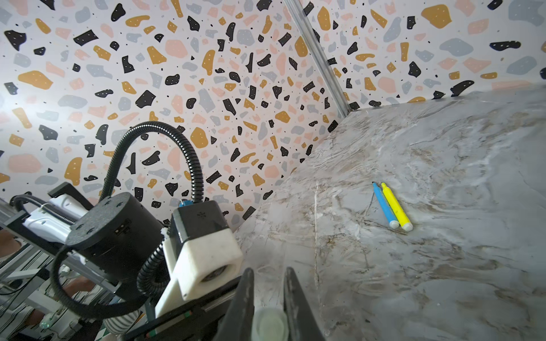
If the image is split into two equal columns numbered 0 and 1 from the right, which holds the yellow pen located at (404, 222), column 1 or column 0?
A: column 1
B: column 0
B: column 0
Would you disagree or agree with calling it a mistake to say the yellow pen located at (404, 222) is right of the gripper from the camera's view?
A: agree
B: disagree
B: disagree
